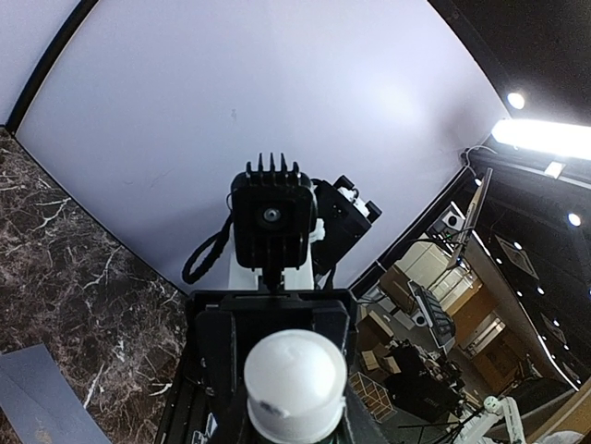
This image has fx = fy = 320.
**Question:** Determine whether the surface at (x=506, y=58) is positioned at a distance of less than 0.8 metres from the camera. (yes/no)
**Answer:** no

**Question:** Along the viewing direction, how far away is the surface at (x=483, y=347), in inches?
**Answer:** 192.8

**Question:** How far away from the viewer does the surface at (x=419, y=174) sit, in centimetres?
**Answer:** 73.0

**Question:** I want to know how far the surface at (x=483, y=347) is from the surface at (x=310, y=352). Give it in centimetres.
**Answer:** 651.1

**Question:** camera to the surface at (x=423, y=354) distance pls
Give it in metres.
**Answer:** 3.411

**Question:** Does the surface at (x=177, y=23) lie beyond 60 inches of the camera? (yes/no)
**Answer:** no

